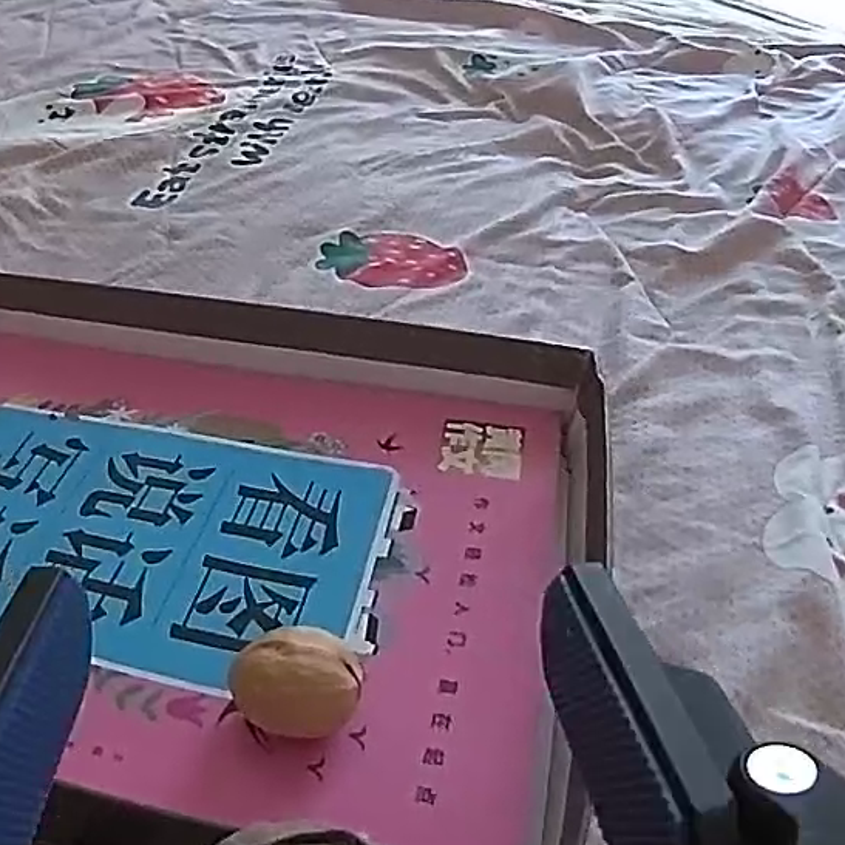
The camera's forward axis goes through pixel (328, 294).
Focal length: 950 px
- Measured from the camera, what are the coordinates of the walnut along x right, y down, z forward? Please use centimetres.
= (-0.7, 8.6, 22.8)
